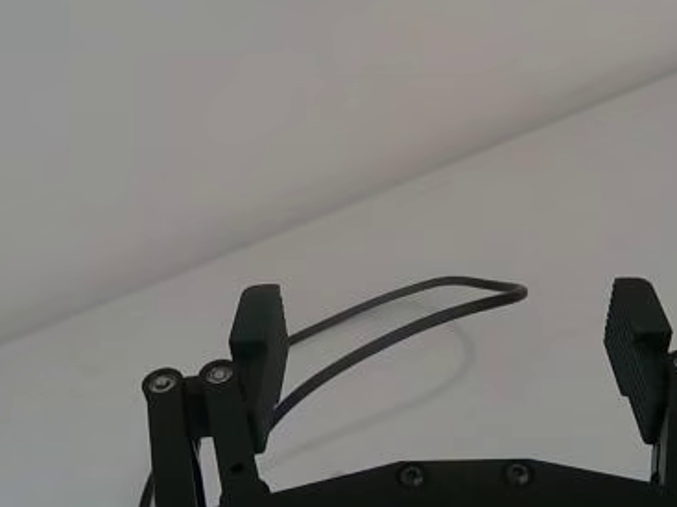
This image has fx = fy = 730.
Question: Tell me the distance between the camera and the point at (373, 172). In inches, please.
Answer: 22.6

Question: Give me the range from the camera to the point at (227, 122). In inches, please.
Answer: 20.6

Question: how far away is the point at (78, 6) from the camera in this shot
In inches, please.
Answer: 18.4

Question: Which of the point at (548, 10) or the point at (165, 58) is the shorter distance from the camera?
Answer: point at (165, 58)

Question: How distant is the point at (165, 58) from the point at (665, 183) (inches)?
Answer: 13.8

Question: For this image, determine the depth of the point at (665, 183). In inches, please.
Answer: 19.1

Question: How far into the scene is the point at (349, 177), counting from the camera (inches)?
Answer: 22.4

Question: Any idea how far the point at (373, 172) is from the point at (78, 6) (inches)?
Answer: 9.2

